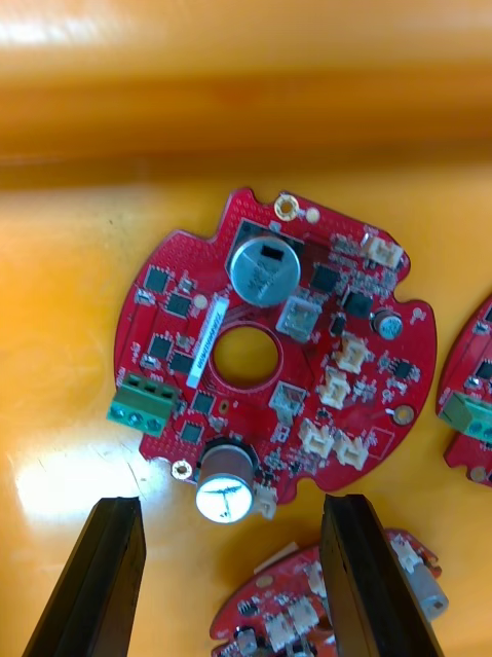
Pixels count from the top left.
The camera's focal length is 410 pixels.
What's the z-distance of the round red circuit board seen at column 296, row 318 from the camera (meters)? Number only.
0.111
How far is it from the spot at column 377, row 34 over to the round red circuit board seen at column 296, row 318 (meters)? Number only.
0.073
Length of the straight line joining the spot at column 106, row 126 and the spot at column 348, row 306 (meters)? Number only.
0.076
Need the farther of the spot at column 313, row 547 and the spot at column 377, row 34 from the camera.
spot at column 313, row 547
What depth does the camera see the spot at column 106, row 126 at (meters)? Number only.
0.096
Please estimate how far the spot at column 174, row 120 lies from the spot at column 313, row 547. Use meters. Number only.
0.137
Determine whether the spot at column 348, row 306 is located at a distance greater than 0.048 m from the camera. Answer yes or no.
Yes
